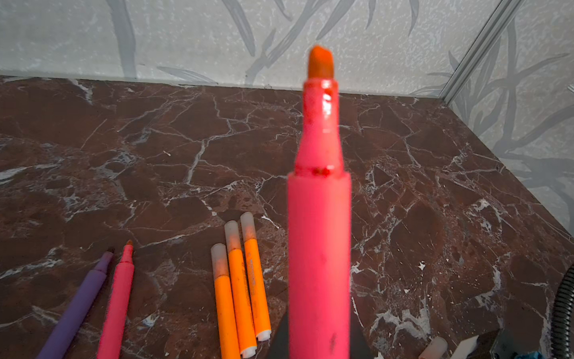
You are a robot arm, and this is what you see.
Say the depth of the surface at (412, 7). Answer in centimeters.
~55.3cm
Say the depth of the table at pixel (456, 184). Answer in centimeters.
~49.4cm
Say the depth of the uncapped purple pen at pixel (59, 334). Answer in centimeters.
~24.2cm
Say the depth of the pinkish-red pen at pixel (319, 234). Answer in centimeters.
~6.1cm
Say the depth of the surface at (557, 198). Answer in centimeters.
~54.9cm
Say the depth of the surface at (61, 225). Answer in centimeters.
~30.6cm
